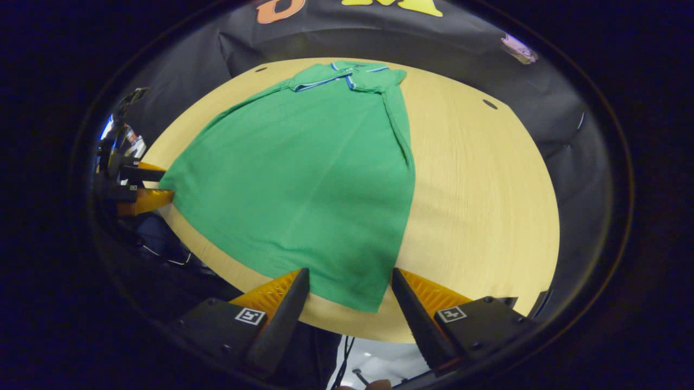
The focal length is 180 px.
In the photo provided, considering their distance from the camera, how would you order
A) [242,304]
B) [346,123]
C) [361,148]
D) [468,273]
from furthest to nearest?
[346,123] > [361,148] > [468,273] > [242,304]

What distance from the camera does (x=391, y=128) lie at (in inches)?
8.77

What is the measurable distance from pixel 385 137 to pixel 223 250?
0.263 meters

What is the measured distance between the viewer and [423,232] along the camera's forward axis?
153mm

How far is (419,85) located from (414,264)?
43.7cm

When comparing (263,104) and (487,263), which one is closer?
(487,263)

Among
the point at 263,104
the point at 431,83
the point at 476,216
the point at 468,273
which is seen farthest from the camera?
the point at 431,83

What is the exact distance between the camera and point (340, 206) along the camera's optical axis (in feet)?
0.579

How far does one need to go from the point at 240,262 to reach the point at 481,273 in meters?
0.264

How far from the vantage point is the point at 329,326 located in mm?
125

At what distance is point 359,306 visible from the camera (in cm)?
13.4

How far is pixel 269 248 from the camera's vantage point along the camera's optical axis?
0.162 m

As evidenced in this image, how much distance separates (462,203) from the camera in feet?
0.541

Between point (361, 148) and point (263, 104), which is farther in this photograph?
point (263, 104)

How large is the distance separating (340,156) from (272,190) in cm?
9.3

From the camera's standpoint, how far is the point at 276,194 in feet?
0.610

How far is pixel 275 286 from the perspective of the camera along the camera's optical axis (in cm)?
10.8

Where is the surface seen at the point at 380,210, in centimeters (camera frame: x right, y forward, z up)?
(3.3, 17.0, -1.3)

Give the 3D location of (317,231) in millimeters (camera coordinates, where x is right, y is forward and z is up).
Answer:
(-30, 168, -35)

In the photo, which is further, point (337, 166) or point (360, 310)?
point (337, 166)

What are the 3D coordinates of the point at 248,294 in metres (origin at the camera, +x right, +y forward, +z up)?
(-0.070, 0.089, -0.076)

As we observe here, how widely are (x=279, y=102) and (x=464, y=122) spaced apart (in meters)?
0.355

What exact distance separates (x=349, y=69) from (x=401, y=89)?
0.191 meters
